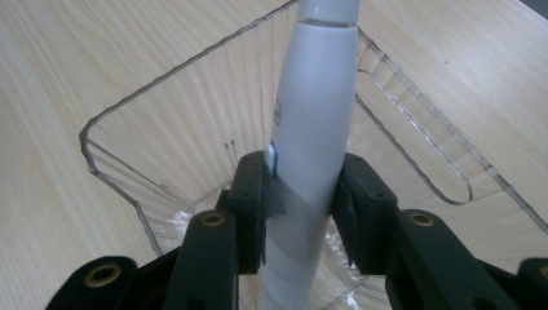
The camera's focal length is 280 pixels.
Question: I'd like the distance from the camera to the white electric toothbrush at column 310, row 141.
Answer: It's 0.082 meters away.

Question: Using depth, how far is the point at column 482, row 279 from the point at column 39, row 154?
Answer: Estimated: 0.240 meters.

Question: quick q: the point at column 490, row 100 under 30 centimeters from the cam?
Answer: yes

